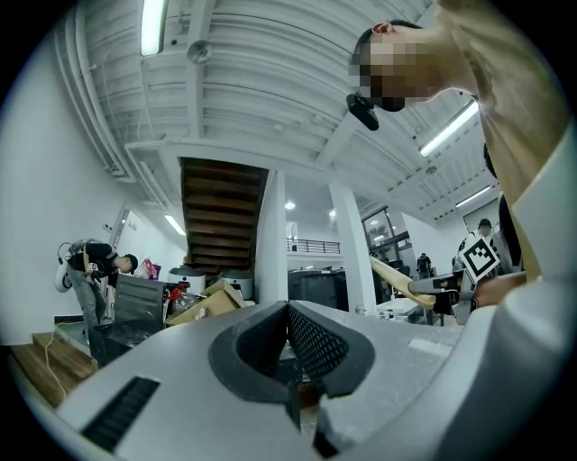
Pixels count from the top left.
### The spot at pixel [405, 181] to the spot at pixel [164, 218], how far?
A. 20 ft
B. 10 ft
A

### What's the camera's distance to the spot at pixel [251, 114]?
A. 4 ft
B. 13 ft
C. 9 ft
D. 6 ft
A

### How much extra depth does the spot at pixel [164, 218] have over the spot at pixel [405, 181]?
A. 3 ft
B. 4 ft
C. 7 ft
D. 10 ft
A

